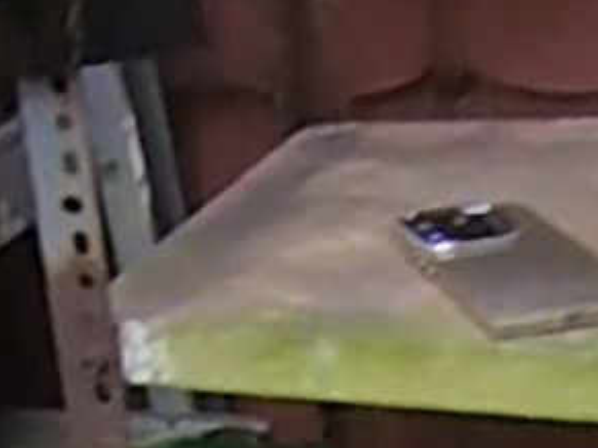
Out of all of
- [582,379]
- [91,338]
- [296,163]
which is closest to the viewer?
[582,379]

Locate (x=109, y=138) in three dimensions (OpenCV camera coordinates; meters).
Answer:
(-0.144, -0.065, 1.126)

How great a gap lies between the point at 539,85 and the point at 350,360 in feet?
1.928

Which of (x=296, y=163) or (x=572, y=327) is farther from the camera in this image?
(x=296, y=163)

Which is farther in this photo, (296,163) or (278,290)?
(296,163)

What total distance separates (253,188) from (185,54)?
296 mm

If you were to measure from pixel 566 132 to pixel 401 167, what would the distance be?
111 mm

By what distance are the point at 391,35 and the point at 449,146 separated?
0.569 feet

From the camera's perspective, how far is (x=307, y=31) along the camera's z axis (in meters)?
1.079

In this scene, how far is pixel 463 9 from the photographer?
1154 millimetres

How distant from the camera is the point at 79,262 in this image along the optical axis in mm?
692

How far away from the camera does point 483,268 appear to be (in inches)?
28.63

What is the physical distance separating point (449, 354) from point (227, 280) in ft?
0.480

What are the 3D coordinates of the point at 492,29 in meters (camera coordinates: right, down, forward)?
(0.153, -0.154, 1.173)

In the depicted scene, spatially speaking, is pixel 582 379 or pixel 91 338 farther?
pixel 91 338

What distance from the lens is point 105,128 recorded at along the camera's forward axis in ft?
3.667

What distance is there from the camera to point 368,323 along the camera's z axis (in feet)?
2.268

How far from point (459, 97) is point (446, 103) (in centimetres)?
1.2

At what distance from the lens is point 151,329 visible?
0.701 m

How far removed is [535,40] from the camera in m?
1.196

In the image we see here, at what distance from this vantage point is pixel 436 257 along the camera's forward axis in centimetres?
74.6

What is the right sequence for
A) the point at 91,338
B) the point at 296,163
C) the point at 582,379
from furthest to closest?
the point at 296,163
the point at 91,338
the point at 582,379

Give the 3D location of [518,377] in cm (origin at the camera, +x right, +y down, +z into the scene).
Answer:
(9.6, 6.7, 64.2)
